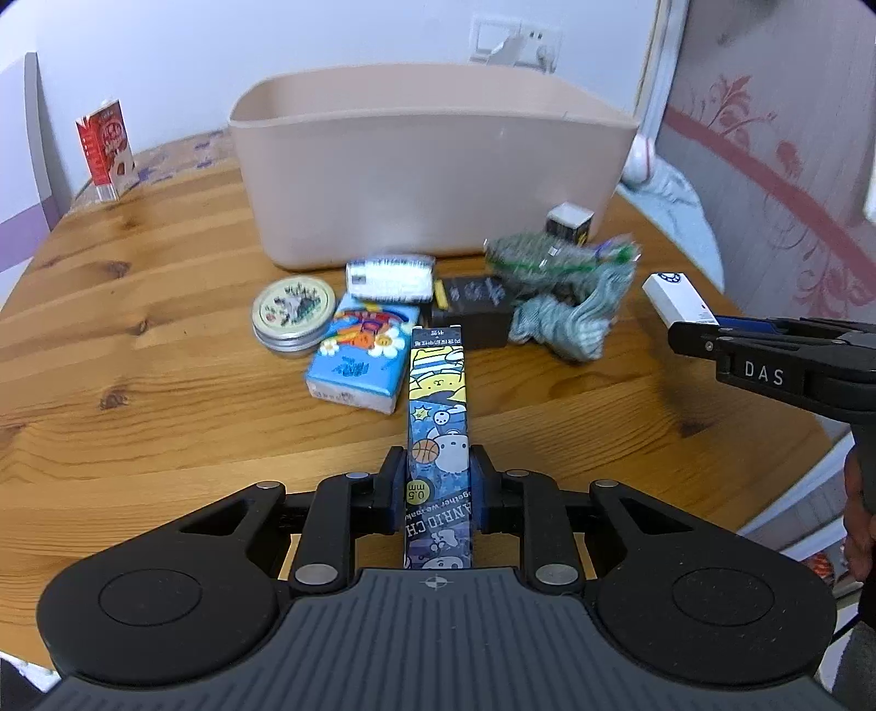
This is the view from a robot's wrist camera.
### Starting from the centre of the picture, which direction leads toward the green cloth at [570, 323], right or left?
right

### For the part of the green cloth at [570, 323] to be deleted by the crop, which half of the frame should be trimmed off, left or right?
right

